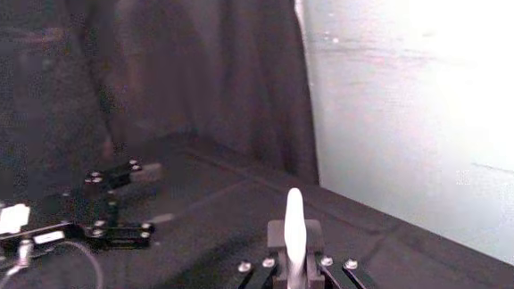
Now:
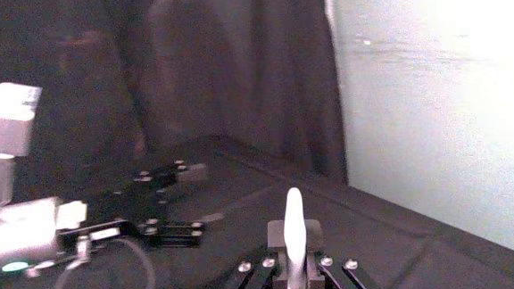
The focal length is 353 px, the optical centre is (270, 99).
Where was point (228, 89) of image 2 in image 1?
[198, 87]
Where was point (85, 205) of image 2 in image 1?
[28, 208]
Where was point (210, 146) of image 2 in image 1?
[177, 145]
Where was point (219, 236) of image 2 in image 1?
[175, 237]
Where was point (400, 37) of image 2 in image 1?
[367, 35]
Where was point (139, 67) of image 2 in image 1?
[104, 64]
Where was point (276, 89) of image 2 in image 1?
[246, 87]
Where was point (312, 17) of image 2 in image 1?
[282, 15]
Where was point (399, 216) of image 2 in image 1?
[355, 214]
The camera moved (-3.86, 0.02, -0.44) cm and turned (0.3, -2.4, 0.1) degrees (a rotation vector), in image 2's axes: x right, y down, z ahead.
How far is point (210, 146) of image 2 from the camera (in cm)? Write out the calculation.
Same point in image 1: (177, 145)
Lens distortion: small
Without the rotation = (177, 145) rotated by (-0.3, 2.4, -0.1) degrees = (193, 147)
Parallax in x = 193 - 210 = -17 px
Pixels from centre = 193 - 270 = -77 px
Depth = (focal length * move right - pixels from centre * move ahead) / parallax = (353 * (-3.86) - (-77) * (-0.44)) / (-17) = (-1362.58 - 33.88) / (-17) = -1396.46 / (-17) = 82.1 cm
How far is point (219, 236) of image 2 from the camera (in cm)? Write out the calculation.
Same point in image 1: (175, 237)
Lens distortion: small
Without the rotation = (175, 237) rotated by (-0.3, 2.4, -0.1) degrees = (191, 238)
Parallax in x = 191 - 219 = -28 px
Pixels from centre = 191 - 270 = -79 px
Depth = (focal length * move right - pixels from centre * move ahead) / parallax = (353 * (-3.86) - (-79) * (-0.44)) / (-28) = (-1362.58 - 34.76) / (-28) = -1397.34 / (-28) = 49.9 cm
